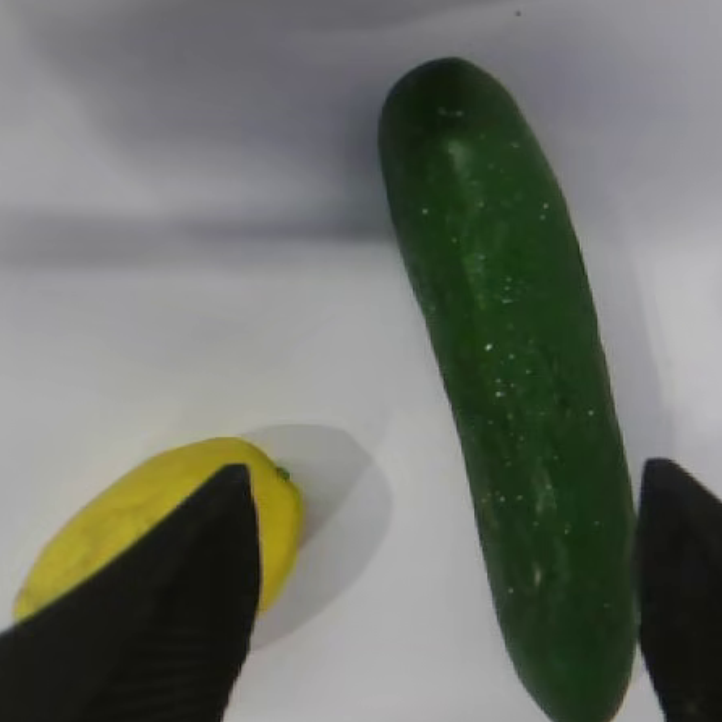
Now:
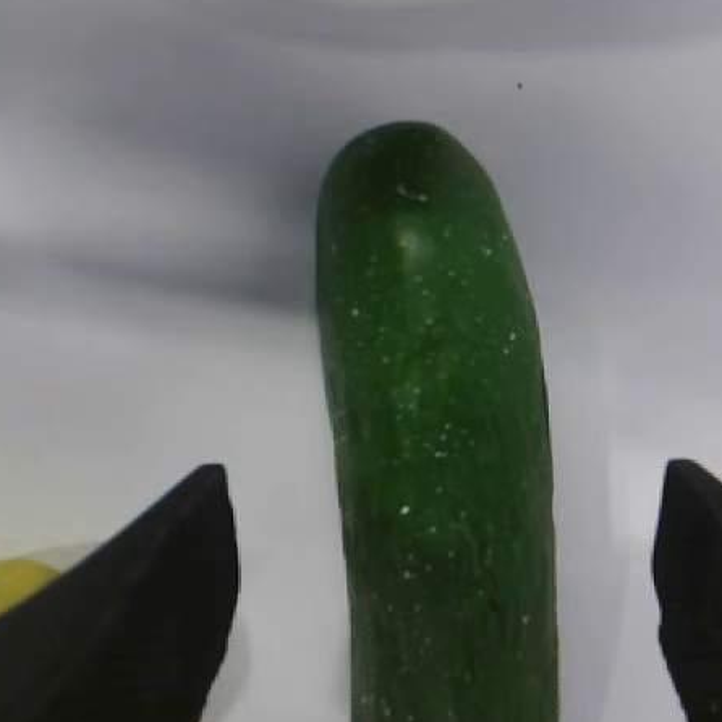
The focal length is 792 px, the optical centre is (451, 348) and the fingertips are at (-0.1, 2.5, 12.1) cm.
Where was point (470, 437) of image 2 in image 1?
[526, 285]
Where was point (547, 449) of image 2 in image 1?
[586, 286]
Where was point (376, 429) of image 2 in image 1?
[456, 292]
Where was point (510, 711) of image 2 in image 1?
[592, 478]
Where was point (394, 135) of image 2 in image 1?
[427, 73]
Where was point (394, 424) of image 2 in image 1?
[469, 286]
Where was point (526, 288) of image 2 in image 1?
[550, 169]
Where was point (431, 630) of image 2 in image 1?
[523, 430]
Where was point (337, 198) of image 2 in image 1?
[394, 129]
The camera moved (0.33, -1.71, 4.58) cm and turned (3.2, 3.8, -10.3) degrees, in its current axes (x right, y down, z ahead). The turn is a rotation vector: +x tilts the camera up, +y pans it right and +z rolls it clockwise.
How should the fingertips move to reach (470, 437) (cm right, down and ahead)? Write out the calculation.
Match in image 1: (526, 285)
Lens distortion: small
With the camera's turn undone = (526, 285) rotated by (-3.2, -3.8, 10.3) degrees = (479, 339)
Disparity in y = 339 - 437 = -98 px
Pixels from centre = 339 - 348 = -9 px
Depth = (focal length * move down - pixels from centre * move ahead) / disparity = (792 * (-1.71) - (-9) * 4.58) / (-98) = (-1354.32 - (-41.22)) / (-98) = -1313.1 / (-98) = 13.4 cm
Right of the camera = (x - centre x) * depth / focal length = (470 - 451) * 13.4 / 792 = 0.3 cm
Down from the camera = (y - centre y) * depth / focal length = (437 - 348) * 13.4 / 792 = 1.5 cm
From the fingertips = (right, down, depth) - fingertips = (0.3, 1.5, 13.4) - (-0.1, 2.5, 12.1) = (0.4, -1.0, 1.3) cm
Would the fingertips close on that exact spot? no
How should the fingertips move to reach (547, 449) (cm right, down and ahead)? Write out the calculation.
Match in image 1: (586, 286)
Lens distortion: small
With the camera's turn undone = (586, 286) rotated by (-3.2, -3.8, 10.3) degrees = (537, 351)
Disparity in y = 351 - 449 = -98 px
Pixels from centre = 351 - 348 = 3 px
Depth = (focal length * move down - pixels from centre * move ahead) / disparity = (792 * (-1.71) - 3 * 4.58) / (-98) = (-1354.32 - 13.74) / (-98) = -1368.06 / (-98) = 14.0 cm
Right of the camera = (x - centre x) * depth / focal length = (547 - 451) * 14.0 / 792 = 1.7 cm
Down from the camera = (y - centre y) * depth / focal length = (449 - 348) * 14.0 / 792 = 1.8 cm
From the fingertips = (right, down, depth) - fingertips = (1.7, 1.8, 14.0) - (-0.1, 2.5, 12.1) = (1.8, -0.7, 1.9) cm
Would the fingertips close on that exact spot? no
